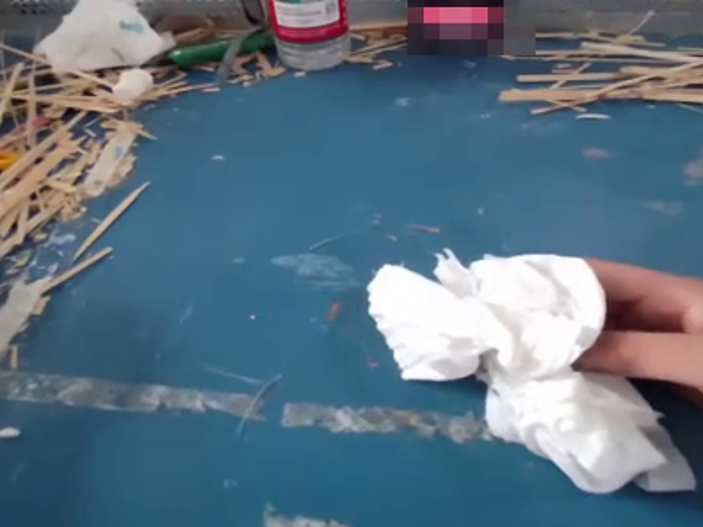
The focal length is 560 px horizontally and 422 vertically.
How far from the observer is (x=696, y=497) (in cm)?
24.4

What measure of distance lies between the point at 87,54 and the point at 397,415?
464 mm

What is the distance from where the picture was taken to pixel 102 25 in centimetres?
46.5

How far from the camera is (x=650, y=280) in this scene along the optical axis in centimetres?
23.2

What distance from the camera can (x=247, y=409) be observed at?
268mm

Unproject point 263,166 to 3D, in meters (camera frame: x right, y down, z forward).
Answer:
(-0.061, -0.090, 0.375)

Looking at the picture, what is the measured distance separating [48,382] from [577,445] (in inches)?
9.27

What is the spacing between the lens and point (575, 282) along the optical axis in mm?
232

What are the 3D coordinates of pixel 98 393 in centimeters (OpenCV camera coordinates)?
(-12.0, 7.9, 27.2)

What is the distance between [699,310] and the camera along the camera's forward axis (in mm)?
226

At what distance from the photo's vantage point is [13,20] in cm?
50.9

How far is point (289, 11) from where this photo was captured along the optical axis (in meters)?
0.39

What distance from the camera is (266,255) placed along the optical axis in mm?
325

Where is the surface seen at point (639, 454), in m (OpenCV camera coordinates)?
(0.103, 0.089, 0.224)

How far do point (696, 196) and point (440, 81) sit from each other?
0.705 feet
